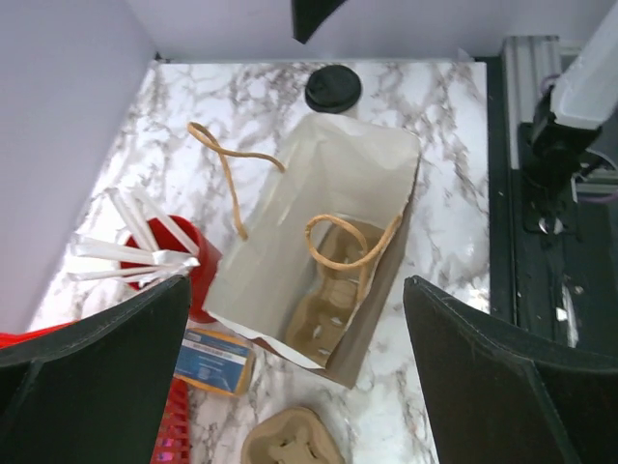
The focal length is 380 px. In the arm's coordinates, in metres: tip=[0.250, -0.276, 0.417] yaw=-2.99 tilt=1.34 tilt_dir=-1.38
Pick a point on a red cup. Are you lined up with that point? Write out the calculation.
Red cup: at (203, 275)
Where the gripper would land if it went straight down: (337, 355)
Error right in the picture: about -0.172 m
Error up in the picture: about 0.116 m
Picture right, in the arm's axes = (cos(yaw), sin(yaw)) = (cos(-2.99), sin(-2.99)) = (-0.989, -0.151)
Picture up, in the arm's axes = (-sin(yaw), cos(yaw)) = (0.151, -0.989)
Move = error right * picture right + error up * picture up = -0.172 * (-0.989, -0.151) + 0.116 * (0.151, -0.989) = (0.188, -0.089) m
New position = tip + move = (0.250, -0.276) + (0.188, -0.089) = (0.438, -0.365) m
Length of the move = sqrt(0.188^2 + (-0.089)^2) = 0.208 m
Lined up (within 0.02 m)? 0.208 >= 0.02, so no
